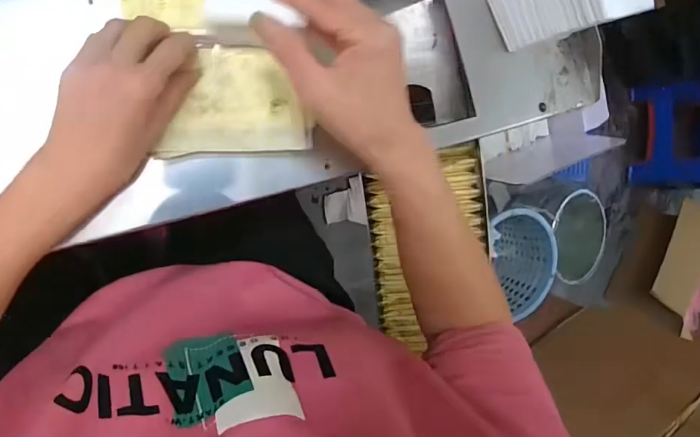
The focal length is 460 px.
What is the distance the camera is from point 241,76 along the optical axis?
310mm

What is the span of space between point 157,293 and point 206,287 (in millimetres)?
40

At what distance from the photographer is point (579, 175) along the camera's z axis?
1.170 m

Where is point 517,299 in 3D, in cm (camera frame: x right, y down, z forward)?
(43.4, 21.1, 110.8)

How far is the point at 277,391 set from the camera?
249 millimetres

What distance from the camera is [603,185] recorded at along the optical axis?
1.469 meters

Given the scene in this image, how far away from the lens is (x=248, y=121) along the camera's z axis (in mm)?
308

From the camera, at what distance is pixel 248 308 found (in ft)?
1.108

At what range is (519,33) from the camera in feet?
1.208

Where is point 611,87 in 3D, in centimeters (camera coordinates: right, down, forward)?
(93.8, -40.8, 136.8)

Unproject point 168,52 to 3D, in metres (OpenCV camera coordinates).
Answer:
(-0.109, -0.102, 0.252)

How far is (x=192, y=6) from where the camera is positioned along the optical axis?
0.280 metres

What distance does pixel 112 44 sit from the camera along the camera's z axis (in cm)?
23.3
